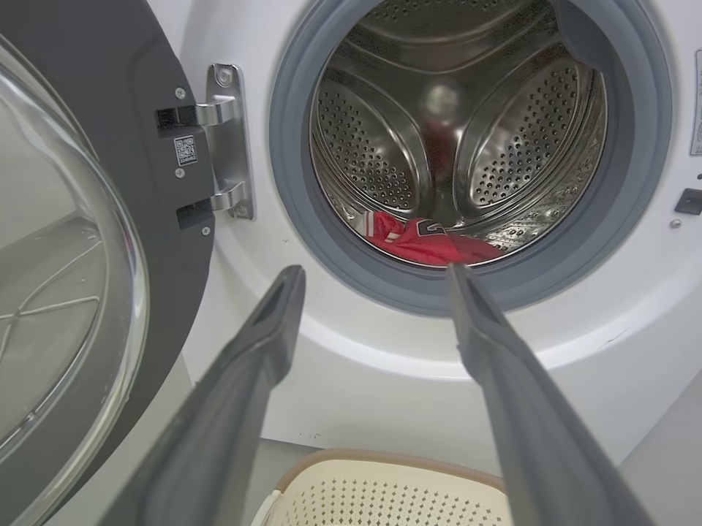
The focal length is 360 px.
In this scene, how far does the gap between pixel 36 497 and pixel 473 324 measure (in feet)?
0.867

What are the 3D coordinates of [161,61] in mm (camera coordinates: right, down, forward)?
(-127, -135, 245)

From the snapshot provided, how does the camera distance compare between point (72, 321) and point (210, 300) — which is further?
point (210, 300)

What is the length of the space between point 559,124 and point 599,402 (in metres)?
0.488

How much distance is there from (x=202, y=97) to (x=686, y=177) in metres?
0.417

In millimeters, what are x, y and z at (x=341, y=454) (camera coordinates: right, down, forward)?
(-11, 229, 438)

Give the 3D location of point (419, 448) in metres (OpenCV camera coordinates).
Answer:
(0.098, 0.269, 0.518)

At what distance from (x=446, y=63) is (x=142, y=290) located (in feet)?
1.942

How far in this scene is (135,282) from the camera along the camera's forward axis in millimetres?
201

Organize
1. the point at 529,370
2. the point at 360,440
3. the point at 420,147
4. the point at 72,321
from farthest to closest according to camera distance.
the point at 420,147
the point at 360,440
the point at 72,321
the point at 529,370

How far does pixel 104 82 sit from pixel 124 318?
0.142 meters

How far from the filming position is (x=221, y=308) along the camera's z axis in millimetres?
432

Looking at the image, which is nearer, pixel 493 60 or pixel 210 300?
pixel 210 300

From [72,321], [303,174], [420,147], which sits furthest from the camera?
[420,147]

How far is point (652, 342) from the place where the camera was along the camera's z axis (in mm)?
341

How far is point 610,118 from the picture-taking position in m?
0.295

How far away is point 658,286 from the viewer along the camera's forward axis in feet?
1.061

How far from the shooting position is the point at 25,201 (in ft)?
0.672

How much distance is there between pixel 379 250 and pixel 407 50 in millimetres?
365

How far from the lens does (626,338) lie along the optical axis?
345mm

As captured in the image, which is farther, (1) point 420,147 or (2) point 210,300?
(1) point 420,147

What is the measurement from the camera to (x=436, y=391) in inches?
17.43

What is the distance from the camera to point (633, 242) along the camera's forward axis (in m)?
0.312
